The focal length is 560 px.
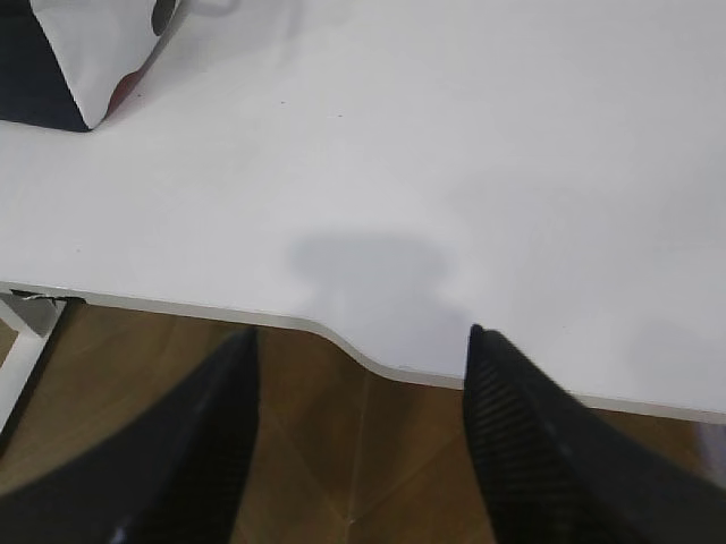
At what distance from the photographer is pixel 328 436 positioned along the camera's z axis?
1.065 meters

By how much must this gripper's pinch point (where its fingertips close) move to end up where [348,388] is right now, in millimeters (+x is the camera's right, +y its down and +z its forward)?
(-32, 252, 1002)

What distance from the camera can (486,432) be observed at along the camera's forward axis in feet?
0.347

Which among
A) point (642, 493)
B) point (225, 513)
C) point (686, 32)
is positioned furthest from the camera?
point (686, 32)

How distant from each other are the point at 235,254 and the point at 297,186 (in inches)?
2.74

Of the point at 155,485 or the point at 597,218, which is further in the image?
the point at 597,218

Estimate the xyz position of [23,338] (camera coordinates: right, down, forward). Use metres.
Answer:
(-0.696, 0.179, 1.144)

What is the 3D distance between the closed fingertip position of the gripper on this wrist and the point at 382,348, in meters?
0.214

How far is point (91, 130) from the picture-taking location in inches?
16.86

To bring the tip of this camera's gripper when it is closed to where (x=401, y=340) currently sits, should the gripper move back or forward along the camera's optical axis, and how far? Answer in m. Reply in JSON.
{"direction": "forward", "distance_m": 0.213}

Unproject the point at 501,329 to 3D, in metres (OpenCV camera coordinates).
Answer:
(0.083, 0.048, 0.340)

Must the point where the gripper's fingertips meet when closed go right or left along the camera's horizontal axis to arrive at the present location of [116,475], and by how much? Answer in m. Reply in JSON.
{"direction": "left", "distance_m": 0.030}

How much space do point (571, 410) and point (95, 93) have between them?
1.401ft

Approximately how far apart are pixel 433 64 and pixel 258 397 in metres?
0.417

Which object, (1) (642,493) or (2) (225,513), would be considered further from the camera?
(2) (225,513)

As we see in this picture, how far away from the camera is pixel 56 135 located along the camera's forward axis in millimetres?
426

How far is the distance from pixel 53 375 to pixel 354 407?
23.85 inches

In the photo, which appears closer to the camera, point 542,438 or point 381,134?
point 542,438

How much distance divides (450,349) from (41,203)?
29.5 centimetres

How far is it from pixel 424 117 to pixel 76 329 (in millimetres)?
1029

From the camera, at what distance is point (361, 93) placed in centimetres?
45.8

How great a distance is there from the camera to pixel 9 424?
1071mm

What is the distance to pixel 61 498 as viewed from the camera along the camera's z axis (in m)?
0.064

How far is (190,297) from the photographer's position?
0.348m

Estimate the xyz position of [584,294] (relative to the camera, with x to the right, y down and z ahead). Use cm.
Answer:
(13.9, 2.8, 35.4)

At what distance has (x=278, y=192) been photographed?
1.301 feet

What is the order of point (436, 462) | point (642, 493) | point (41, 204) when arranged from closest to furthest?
point (642, 493) < point (41, 204) < point (436, 462)
